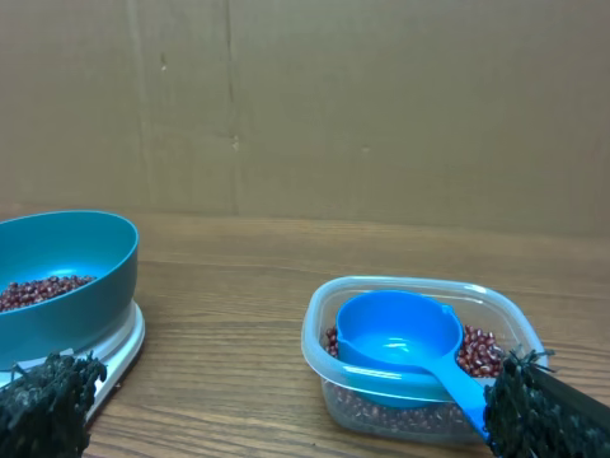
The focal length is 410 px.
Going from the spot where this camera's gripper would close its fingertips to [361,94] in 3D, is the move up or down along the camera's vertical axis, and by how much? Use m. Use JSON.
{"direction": "up", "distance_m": 0.216}

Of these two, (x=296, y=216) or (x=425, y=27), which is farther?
(x=296, y=216)

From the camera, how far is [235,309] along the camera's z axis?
42.7 cm

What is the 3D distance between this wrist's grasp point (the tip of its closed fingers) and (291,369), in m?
0.271

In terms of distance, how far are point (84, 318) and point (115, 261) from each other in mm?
110

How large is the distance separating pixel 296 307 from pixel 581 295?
0.310 meters

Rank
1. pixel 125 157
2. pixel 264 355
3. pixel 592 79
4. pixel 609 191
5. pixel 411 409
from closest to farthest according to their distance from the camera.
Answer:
1. pixel 411 409
2. pixel 264 355
3. pixel 592 79
4. pixel 609 191
5. pixel 125 157

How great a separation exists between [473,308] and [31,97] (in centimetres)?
68.3

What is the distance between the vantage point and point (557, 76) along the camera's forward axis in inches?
20.39

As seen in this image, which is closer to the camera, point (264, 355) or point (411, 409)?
point (411, 409)

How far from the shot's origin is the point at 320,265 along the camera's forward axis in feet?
1.684

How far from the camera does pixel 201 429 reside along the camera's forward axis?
297 millimetres

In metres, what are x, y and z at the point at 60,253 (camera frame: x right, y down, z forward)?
(-0.240, 0.024, 0.396)

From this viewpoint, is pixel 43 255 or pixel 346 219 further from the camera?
pixel 346 219

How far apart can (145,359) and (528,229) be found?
0.537 meters

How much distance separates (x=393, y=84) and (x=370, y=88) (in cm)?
3.0

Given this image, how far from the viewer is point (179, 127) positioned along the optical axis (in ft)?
2.003

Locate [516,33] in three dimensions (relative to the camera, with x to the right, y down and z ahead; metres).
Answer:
(0.259, -0.239, 0.504)

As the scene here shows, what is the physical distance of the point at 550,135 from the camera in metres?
0.547

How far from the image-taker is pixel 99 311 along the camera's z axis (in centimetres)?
30.2

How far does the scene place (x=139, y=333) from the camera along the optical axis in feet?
1.181

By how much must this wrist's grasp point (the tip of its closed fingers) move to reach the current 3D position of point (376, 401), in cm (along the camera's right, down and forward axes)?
(4.9, 7.8, 17.5)

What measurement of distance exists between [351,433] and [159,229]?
42.3 cm

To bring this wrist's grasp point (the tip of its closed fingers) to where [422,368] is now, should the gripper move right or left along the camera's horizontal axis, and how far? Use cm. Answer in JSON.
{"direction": "right", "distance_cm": 7.3}

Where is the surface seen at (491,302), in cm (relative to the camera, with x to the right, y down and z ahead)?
(14.7, 5.8, 32.7)

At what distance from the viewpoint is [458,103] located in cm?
54.7

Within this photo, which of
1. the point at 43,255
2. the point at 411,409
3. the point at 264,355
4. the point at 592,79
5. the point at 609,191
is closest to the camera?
the point at 411,409
